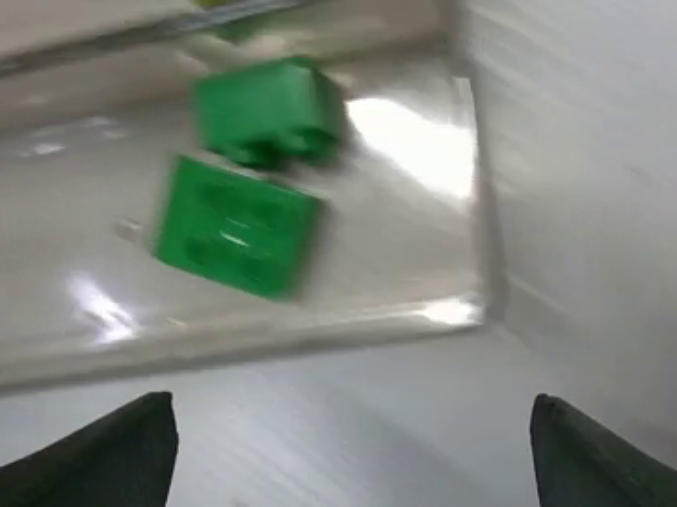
Range to the spot at pixel (607,2)?
A. 15 in
B. 4 in
C. 8 in
=> C
If you stretched a string from the spot at pixel (419,309) straight to the spot at pixel (659,392), how long would it be?
A. 1 in
B. 3 in
C. 6 in
=> B
Need depth of the spot at pixel (614,389) from the camera.
A. 19 in
B. 12 in
C. 29 in
D. 8 in
=> D
Give me the direct distance from the spot at pixel (607,2) to the spot at pixel (571,379).
A. 4 in
B. 18 in
C. 2 in
D. 9 in
=> A
camera to the spot at pixel (571,379) distance pls
A. 5 in
B. 8 in
=> B
Judging from the image, how far is the spot at pixel (635,132) from the spot at pixel (614,389)?
A. 1 in
B. 3 in
C. 5 in
D. 2 in
=> B
